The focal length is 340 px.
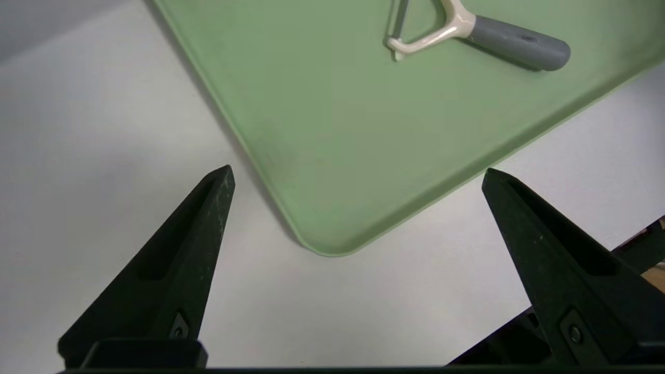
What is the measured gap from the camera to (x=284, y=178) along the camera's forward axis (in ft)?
0.810

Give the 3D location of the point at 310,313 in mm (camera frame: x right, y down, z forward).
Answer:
(-17, 98, 264)

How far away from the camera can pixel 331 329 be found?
0.268m

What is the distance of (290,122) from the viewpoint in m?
0.243

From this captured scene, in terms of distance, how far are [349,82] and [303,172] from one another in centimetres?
7.5

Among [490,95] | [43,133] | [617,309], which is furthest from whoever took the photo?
[490,95]

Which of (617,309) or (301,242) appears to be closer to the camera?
(617,309)

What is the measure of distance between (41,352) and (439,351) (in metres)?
0.302

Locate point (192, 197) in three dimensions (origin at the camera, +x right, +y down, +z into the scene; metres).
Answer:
(-0.042, 0.003, 0.100)

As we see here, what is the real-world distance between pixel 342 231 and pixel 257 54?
0.143 m

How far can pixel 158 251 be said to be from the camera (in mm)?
82

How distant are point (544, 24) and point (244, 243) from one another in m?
0.297

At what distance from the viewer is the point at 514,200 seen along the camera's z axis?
0.331ft

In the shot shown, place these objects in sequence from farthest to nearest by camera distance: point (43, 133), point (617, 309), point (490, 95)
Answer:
point (490, 95) → point (43, 133) → point (617, 309)

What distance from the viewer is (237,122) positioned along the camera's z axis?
0.237 metres

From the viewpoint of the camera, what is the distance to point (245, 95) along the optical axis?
0.235 meters

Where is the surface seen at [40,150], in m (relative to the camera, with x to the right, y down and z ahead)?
(-0.191, -0.025, 0.217)

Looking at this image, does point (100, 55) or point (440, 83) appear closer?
point (100, 55)

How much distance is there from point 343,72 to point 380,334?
211mm

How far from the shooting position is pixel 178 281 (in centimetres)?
7.6

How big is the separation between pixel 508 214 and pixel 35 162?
10.82 inches

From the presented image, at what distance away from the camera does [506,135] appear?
0.276 meters
